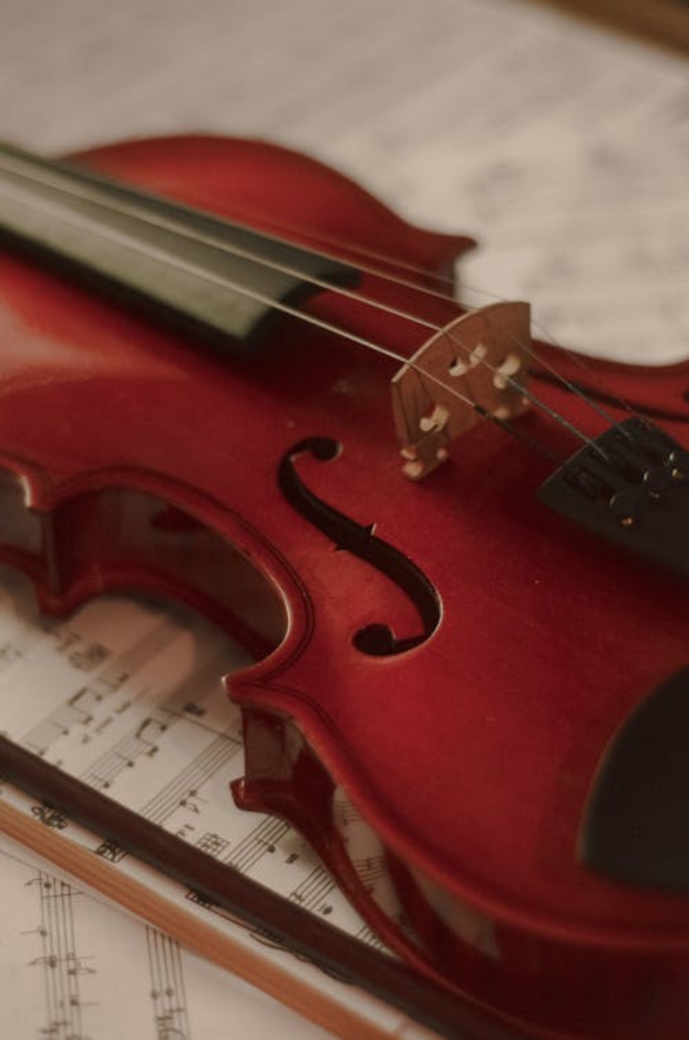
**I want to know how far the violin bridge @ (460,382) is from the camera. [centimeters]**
Approximately 51.3 cm.

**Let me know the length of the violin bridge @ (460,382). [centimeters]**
Looks like 4.9 cm.

